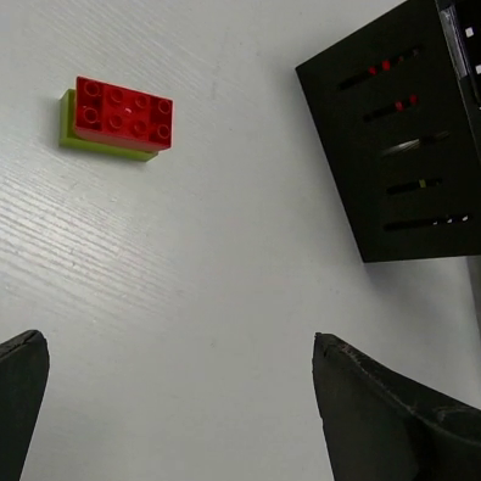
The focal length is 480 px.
Suppose the planner mirrors the frame horizontally. Which side, right or left, holds the lime-green lego near column 67, row 139?
=> Right.
If only the right half of the picture were kept, would the lime-green lego near column 67, row 139 be cropped out?
=> Yes.
To centre the red lego near column 113, row 115 by trimming the frame, which side should I trim, right or left?
=> Right.
A puck slides from the red lego near column 113, row 115 horizontally toward the left border of the image. Will it go over the image's central vertical line?
=> No.
